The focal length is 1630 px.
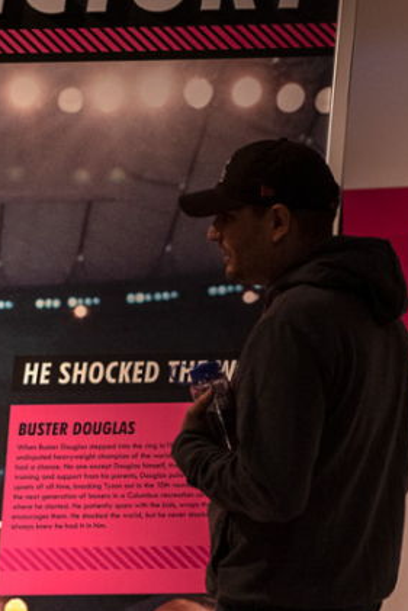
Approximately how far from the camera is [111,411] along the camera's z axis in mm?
3514

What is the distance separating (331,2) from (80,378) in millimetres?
953

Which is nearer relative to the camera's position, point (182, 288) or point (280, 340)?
point (280, 340)

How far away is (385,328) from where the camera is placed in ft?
8.82

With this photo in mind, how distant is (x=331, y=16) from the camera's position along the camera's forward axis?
354 centimetres

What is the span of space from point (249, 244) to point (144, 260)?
830 millimetres

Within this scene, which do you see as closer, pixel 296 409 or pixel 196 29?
pixel 296 409

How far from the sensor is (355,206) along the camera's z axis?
24.0 ft

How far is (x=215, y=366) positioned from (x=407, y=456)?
86cm

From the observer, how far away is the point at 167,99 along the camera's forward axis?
3.53 metres

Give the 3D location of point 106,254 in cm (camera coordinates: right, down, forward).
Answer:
(-21, -11, 352)

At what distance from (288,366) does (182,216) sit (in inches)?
40.7

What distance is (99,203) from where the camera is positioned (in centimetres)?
352

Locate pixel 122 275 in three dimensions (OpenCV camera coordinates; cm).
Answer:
(-18, -7, 353)

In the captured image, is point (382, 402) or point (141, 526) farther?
point (141, 526)

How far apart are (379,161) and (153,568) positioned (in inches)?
158

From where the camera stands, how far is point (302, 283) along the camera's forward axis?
2.64m

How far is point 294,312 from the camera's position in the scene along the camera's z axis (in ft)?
8.44

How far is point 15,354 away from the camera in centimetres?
351

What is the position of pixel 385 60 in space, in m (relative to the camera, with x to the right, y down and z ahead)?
(0.78, -1.05, 7.24)

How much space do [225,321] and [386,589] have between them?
100 cm
